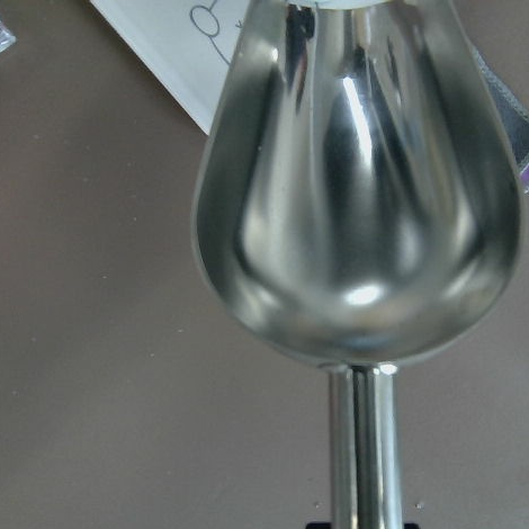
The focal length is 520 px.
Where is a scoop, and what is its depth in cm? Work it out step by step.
Position in the image: (357, 203)
Edges: (203, 270), (512, 270)
Span in pixels = 512 - 203 = 309 px
Actual span ~ 8.9 cm
Depth = focal length * actual span / span in pixels = 520 * 8.9 / 309 = 15.0 cm
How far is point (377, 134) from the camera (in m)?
0.144
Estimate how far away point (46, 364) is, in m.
0.343
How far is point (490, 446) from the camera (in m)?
0.395
